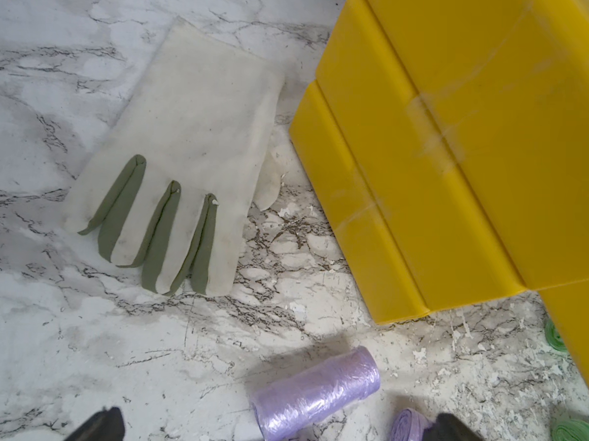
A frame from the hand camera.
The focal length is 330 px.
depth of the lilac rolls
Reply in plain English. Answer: The camera depth at the lilac rolls is 9.7 inches.
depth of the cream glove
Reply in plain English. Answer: The camera depth at the cream glove is 12.1 inches.
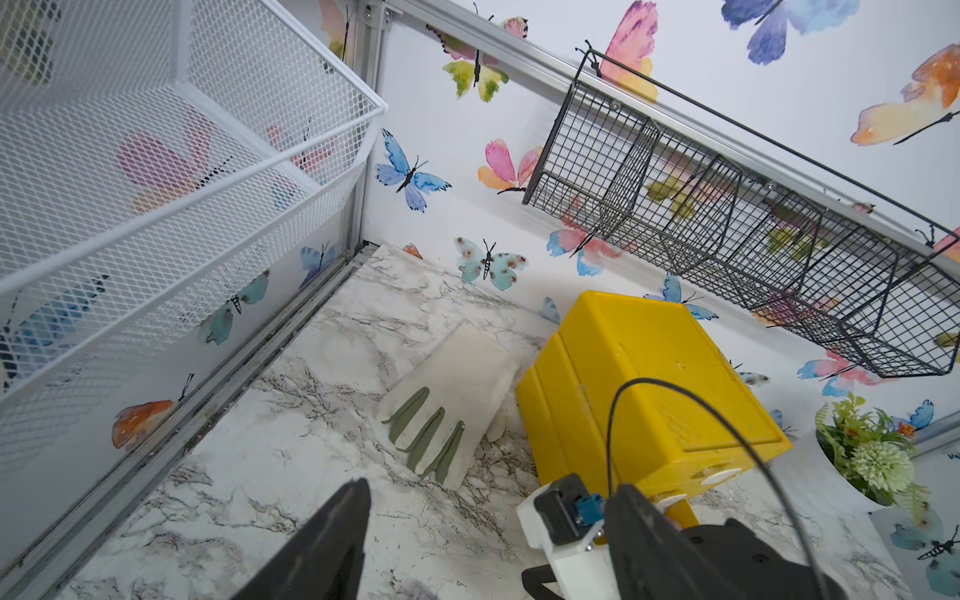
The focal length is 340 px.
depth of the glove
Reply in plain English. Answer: The camera depth at the glove is 19.6 inches.
